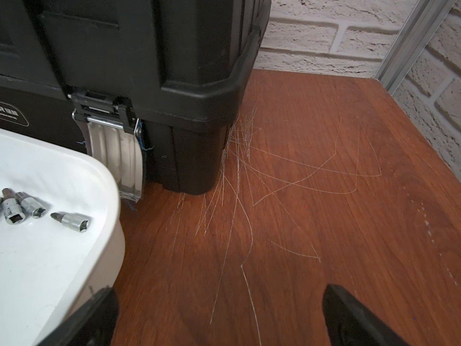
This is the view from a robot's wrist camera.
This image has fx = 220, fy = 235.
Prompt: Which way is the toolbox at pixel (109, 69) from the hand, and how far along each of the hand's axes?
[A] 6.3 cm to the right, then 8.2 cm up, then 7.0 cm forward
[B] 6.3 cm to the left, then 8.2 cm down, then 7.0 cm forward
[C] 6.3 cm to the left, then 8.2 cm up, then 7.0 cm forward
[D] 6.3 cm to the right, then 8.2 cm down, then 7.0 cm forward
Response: C

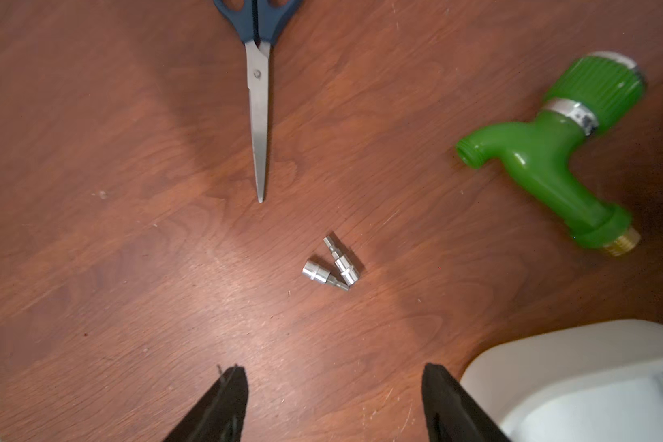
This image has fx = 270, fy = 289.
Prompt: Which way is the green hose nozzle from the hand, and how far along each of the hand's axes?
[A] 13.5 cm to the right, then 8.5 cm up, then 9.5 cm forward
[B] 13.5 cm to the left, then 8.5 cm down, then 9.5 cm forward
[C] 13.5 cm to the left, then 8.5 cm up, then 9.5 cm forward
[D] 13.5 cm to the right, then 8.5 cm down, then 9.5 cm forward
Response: A

